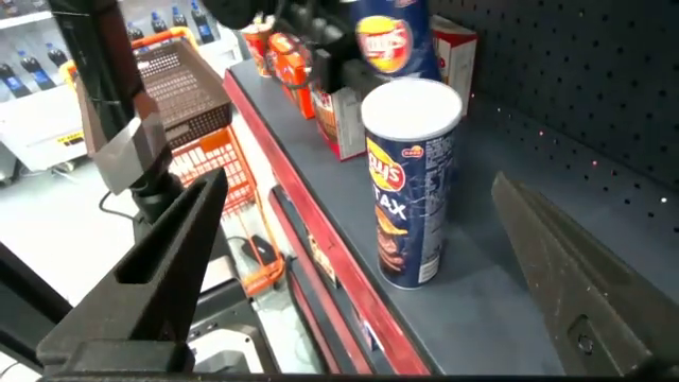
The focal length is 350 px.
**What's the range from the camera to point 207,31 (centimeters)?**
230.2 centimeters

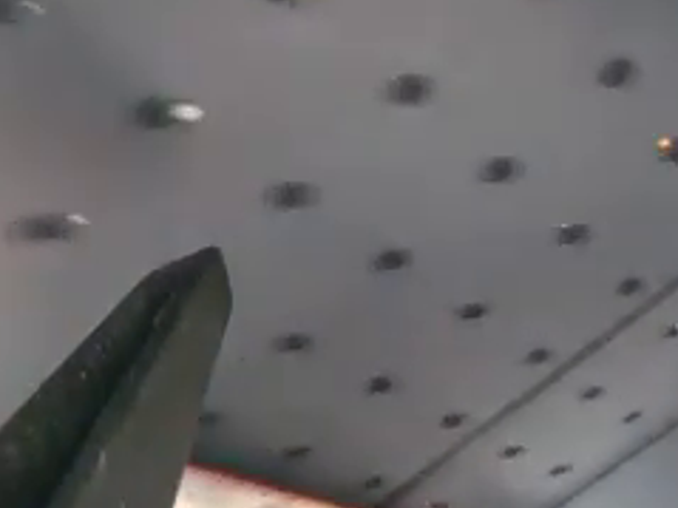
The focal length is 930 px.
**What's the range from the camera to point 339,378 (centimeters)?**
18.4 centimeters

